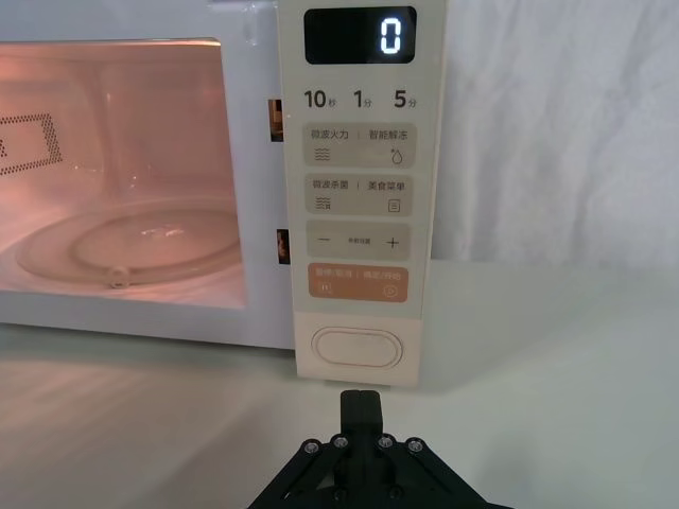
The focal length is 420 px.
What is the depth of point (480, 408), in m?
0.275
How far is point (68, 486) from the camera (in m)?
0.222
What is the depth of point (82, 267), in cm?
36.1
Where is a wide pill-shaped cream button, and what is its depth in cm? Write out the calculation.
Pixel: (359, 350)
Edge pixels: (312, 344), (403, 351)
Size in the image = √((403 - 312)² + (351 - 344)²) = 91 px
Real size ≈ 5.8 cm
Distance from the camera = focal length · real size / size in the image = 420 · 5.8 / 91 = 26.8 cm
